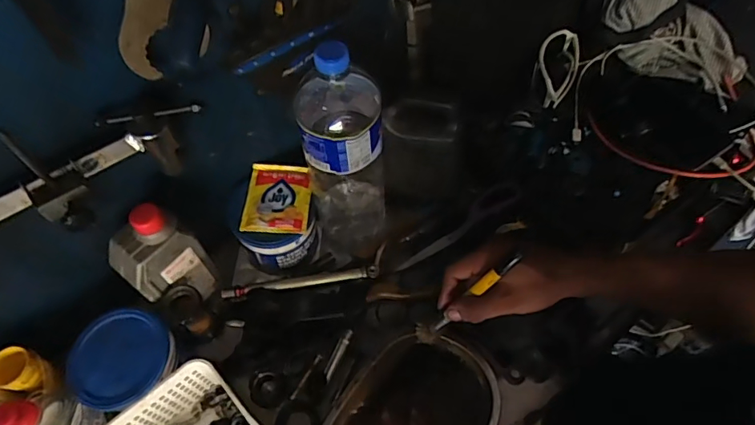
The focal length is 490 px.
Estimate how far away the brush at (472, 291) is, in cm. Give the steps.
Opposite edges: (419, 340), (522, 256)
Actual size across the view ≈ 13.9 cm
Size in pixels = √((522 − 419)² + (340 − 256)²) = 133 px
Distance from the camera = focal length × actual size ÷ size in pixels = 490 × 13.9 ÷ 133 = 51.2 cm
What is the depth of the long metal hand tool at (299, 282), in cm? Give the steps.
Opposite edges: (220, 294), (376, 270)
Actual size across the view ≈ 20.2 cm
Size in pixels = √((376 − 220)² + (294 − 270)²) = 158 px
Distance from the camera = focal length × actual size ÷ size in pixels = 490 × 20.2 ÷ 158 = 62.6 cm
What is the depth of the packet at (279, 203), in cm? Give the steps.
Opposite edges: (245, 198), (311, 198)
Actual size across the view ≈ 8.2 cm
Size in pixels = 311 − 245 = 66 px
Distance from the camera = focal length × actual size ÷ size in pixels = 490 × 8.2 ÷ 66 = 60.9 cm
